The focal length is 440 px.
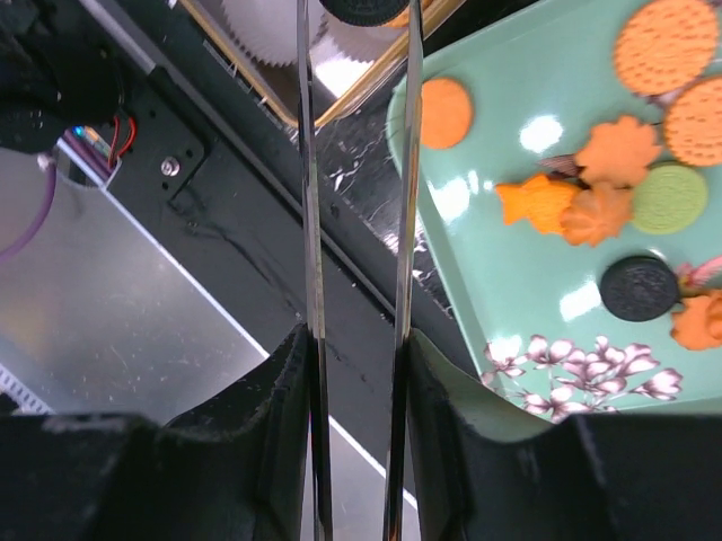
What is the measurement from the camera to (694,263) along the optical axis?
284 millimetres

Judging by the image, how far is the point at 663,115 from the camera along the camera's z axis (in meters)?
0.254

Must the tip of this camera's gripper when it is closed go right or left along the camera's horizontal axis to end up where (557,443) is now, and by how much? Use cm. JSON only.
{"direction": "right", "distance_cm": 1.7}

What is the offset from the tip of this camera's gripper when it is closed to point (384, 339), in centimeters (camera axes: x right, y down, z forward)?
(1.8, 3.6, 22.9)

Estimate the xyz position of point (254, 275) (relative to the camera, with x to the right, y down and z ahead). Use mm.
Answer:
(-97, 0, 385)

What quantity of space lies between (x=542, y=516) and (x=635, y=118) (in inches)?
11.04

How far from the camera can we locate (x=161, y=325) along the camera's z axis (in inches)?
17.42

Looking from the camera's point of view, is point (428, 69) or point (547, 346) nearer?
point (428, 69)

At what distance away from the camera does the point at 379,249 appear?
36.2cm

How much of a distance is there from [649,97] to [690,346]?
0.162 metres

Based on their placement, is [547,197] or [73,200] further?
[73,200]

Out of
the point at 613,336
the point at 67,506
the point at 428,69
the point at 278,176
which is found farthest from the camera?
the point at 278,176

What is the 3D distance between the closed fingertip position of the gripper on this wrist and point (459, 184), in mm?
189

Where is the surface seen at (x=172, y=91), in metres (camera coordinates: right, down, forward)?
(-0.149, -0.142, 0.338)

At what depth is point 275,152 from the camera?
0.355 metres

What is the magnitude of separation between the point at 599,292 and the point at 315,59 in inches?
9.83

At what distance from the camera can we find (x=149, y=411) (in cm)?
50.6

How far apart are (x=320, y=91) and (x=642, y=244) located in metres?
0.239

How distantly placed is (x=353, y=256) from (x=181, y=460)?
0.335 metres

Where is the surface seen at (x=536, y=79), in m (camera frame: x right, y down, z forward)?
(0.104, -0.119, 0.266)

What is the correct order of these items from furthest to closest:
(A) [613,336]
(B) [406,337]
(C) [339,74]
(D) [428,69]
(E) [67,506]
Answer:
(A) [613,336]
(C) [339,74]
(D) [428,69]
(B) [406,337]
(E) [67,506]

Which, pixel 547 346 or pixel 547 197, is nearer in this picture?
pixel 547 197

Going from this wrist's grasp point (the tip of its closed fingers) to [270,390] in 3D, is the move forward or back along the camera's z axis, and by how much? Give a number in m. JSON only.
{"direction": "back", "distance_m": 0.061}

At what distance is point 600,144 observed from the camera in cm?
25.9

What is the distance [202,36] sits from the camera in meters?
0.327

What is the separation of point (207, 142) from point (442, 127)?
0.608ft

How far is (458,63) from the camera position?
10.77 inches
